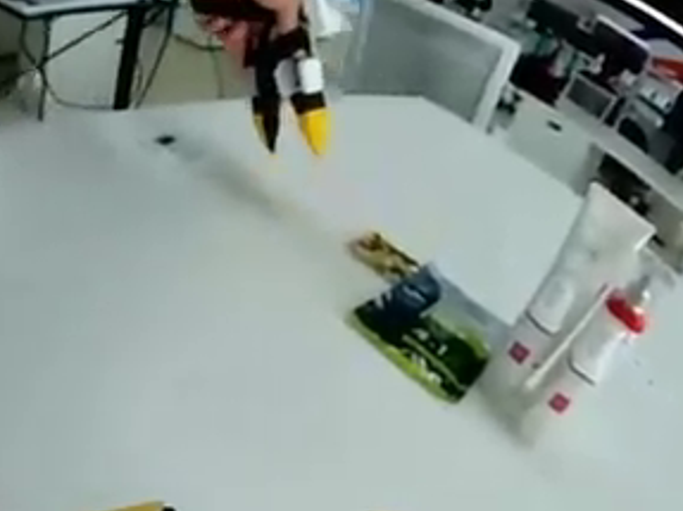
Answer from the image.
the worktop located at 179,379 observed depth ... 301 millimeters.
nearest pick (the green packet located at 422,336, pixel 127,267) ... Pixel 127,267.
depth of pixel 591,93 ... 3111 millimeters.
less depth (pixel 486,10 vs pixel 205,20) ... Pixel 205,20.
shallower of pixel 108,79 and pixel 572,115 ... Pixel 108,79.
